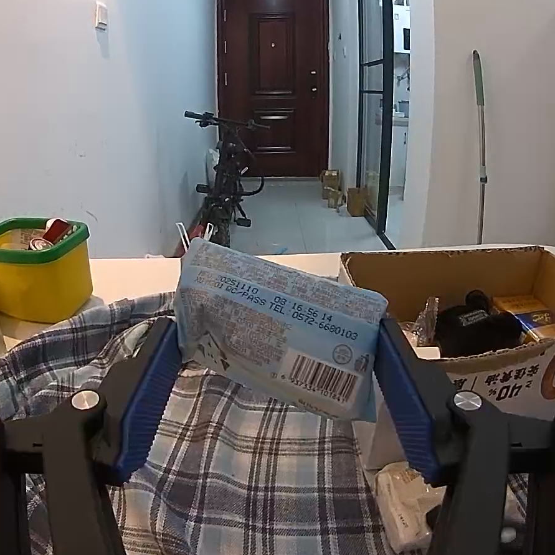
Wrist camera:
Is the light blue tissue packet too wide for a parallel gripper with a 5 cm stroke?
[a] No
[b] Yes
a
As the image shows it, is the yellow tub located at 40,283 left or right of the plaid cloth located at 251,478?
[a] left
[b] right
a
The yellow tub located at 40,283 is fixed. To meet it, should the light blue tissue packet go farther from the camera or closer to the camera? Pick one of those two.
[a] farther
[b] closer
a
